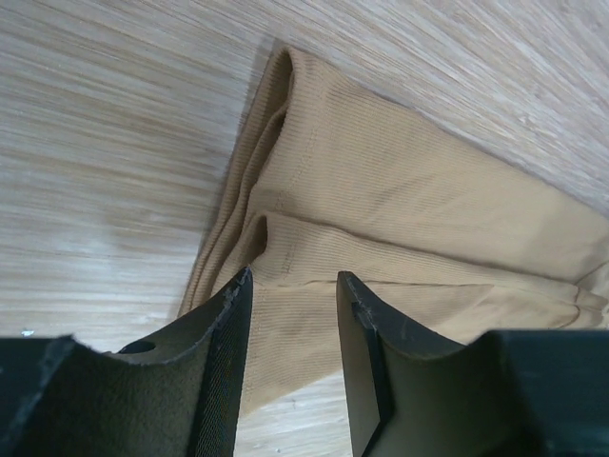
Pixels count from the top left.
For this image, determine the depth of the surface at column 475, row 188.
Roughly 22.1 centimeters
Tell me how far into the scene the surface at column 19, row 228 sits, measured from the camera.
Roughly 12.6 centimeters
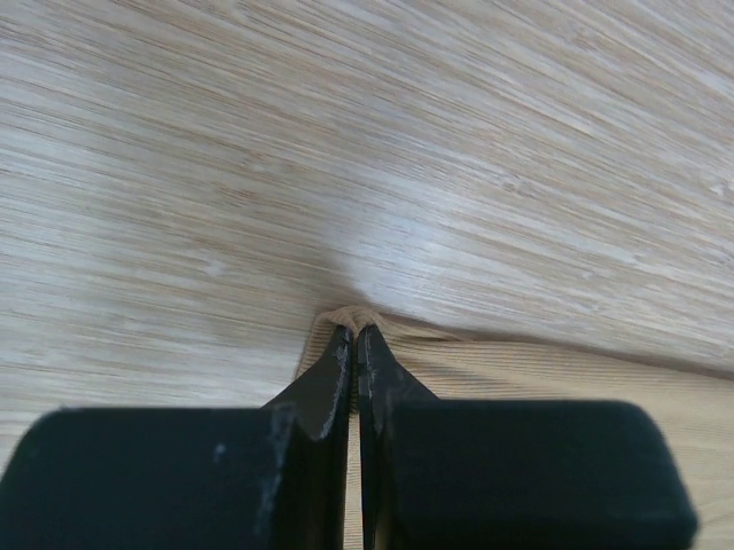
For this image, determine the depth of the surface at column 696, row 147.
Roughly 15.8 centimeters
Tell me how far into the scene the surface at column 329, row 125 sits, measured from the camera.
Roughly 12.5 centimeters
